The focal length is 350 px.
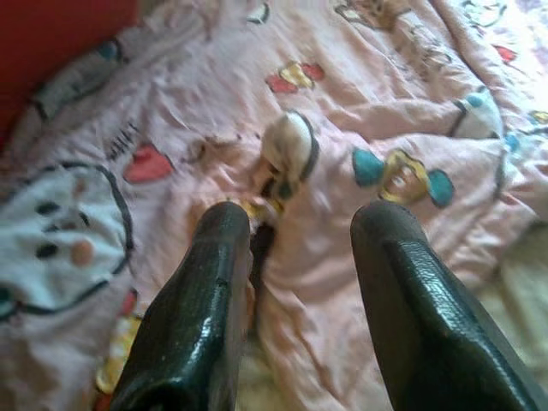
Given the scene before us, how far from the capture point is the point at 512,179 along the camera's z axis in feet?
1.294

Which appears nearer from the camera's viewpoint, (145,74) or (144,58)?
(145,74)

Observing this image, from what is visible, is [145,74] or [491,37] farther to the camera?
[491,37]

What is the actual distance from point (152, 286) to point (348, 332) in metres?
0.198

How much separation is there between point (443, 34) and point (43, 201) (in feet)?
2.448

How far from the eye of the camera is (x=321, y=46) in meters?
0.646

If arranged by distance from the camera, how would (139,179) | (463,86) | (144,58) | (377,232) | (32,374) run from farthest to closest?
(144,58) > (463,86) > (139,179) > (32,374) > (377,232)

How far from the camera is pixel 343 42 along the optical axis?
67.2cm

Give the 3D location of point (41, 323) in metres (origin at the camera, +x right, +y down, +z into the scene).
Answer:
(-0.231, 0.119, 0.343)

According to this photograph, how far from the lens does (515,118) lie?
0.503 metres

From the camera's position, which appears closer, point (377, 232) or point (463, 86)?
point (377, 232)

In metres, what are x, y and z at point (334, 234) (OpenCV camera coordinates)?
(0.063, 0.031, 0.361)

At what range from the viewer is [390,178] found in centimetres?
38.8

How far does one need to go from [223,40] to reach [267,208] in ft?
1.316

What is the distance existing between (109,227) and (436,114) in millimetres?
440

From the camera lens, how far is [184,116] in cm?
50.0

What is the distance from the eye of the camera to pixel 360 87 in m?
0.574

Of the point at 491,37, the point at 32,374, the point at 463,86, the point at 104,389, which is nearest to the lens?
the point at 104,389

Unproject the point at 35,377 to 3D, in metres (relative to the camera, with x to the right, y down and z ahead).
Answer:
(-0.227, 0.165, 0.328)

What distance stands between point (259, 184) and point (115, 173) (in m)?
0.200

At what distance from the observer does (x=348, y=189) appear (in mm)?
359

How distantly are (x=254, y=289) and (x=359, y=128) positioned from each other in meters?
0.248

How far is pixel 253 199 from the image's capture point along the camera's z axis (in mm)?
329
